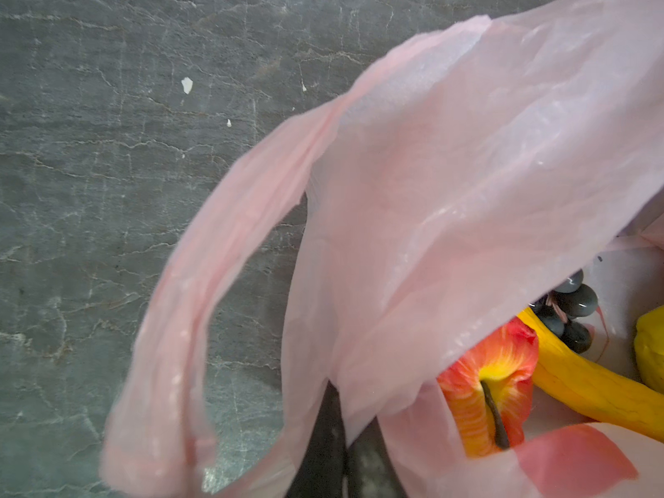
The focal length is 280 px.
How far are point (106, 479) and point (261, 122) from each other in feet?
0.61

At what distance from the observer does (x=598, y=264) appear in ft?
0.62

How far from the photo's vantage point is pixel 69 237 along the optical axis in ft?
0.50

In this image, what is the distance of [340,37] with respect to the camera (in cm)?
19.4

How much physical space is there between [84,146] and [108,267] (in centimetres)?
6.6

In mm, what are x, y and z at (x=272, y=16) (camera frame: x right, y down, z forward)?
(-41, -151, 190)

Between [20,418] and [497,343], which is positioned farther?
[20,418]

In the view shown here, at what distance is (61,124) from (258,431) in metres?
0.19

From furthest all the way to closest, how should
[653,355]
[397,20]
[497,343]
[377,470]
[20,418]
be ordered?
1. [397,20]
2. [653,355]
3. [20,418]
4. [497,343]
5. [377,470]

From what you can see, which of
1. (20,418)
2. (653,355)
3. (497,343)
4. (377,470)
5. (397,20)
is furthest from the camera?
(397,20)

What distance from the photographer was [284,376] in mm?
146

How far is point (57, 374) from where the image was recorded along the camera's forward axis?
14.1 cm

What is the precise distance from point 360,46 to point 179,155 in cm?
14.1

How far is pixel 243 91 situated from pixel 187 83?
3.3 cm

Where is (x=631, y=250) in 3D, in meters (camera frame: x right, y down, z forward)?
(0.223, 0.001, 0.194)

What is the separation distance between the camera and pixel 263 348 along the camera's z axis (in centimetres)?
15.4

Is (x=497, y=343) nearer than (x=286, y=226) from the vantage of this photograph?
Yes

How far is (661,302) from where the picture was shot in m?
0.19

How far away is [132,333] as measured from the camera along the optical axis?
148mm

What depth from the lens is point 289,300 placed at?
0.515ft

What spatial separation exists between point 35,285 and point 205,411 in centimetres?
10.1

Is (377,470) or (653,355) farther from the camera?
(653,355)

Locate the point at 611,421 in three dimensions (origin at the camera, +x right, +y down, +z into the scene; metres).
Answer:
(0.152, 0.087, 0.146)
